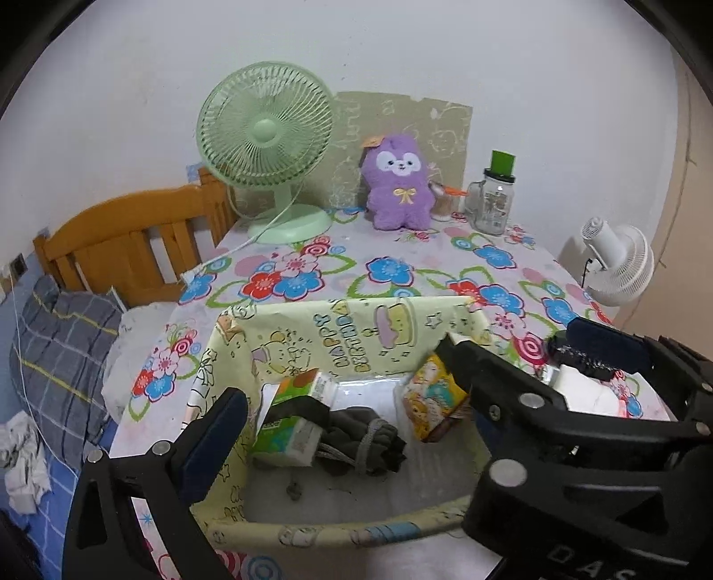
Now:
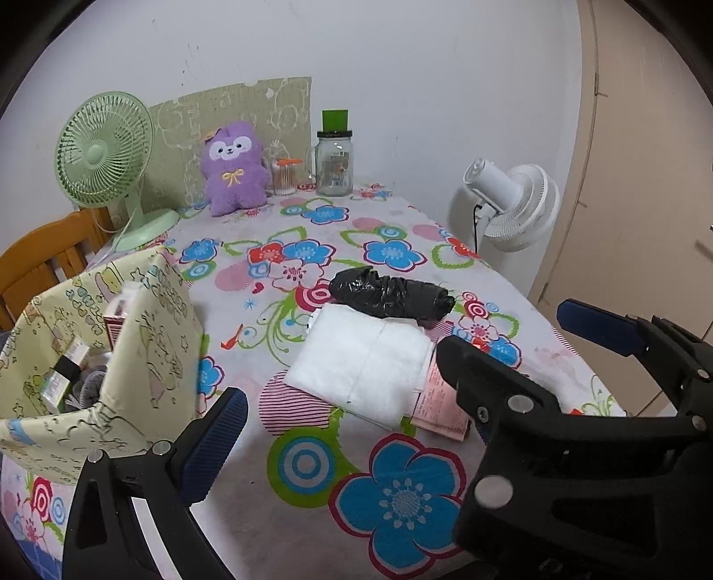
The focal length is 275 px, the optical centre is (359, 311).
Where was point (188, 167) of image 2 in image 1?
[340, 167]
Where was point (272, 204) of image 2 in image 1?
[436, 230]
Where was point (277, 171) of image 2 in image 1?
[441, 197]
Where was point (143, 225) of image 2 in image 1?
[292, 220]
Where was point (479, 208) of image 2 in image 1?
[590, 262]
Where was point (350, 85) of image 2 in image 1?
[504, 124]
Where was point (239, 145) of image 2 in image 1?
[409, 162]
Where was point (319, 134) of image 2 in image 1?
[486, 172]
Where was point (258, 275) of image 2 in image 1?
hidden
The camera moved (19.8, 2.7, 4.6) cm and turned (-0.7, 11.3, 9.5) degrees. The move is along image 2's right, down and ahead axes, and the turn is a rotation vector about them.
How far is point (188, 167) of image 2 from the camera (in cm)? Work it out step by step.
In image 1: (340, 167)
Lens distortion: too large to triangulate
Estimated depth: about 49.3 cm
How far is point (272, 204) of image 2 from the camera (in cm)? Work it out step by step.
In image 1: (436, 230)
Lens distortion: too large to triangulate
Estimated depth: about 51.1 cm
